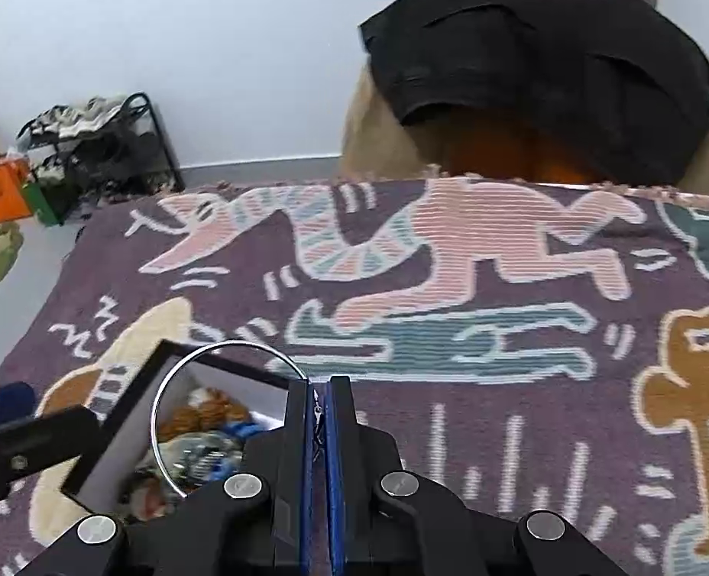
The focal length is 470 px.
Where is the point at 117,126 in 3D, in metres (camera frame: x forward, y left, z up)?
(1.546, 0.890, 0.612)

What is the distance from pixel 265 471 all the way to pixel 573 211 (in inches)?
14.28

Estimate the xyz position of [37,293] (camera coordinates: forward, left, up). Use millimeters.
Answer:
(1570, 1258, -32)

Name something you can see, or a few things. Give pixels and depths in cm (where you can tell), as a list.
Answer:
- box (124, 397): 24.4 cm
- thin silver hoop (185, 373)

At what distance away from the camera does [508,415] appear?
0.272 metres

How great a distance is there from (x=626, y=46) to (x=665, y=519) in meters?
0.512

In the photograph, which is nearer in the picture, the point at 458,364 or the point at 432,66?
the point at 458,364

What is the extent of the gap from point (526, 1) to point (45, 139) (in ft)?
5.953

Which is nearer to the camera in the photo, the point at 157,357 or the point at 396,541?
the point at 396,541

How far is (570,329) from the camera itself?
31.0cm

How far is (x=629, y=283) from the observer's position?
33.2 cm

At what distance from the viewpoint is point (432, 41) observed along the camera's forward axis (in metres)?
0.508

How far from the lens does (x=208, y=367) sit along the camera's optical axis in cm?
26.9

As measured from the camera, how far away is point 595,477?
0.763 ft

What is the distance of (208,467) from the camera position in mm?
233

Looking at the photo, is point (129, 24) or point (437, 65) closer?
point (437, 65)

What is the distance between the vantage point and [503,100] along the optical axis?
1.666ft

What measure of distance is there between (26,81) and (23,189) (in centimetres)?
53.1
